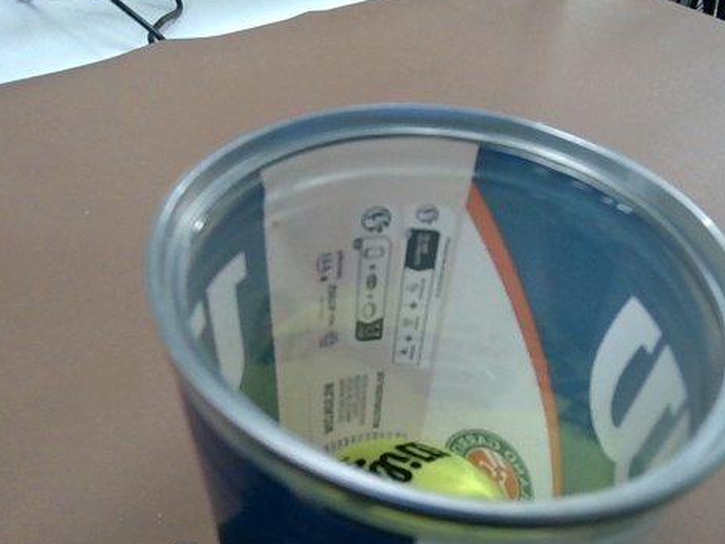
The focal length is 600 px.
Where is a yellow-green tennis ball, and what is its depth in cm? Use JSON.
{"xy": [406, 461], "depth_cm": 16.0}
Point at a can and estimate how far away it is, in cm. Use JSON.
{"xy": [471, 282], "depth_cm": 12.4}
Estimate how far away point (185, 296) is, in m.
0.082
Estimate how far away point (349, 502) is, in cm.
6.6
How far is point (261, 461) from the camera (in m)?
0.068
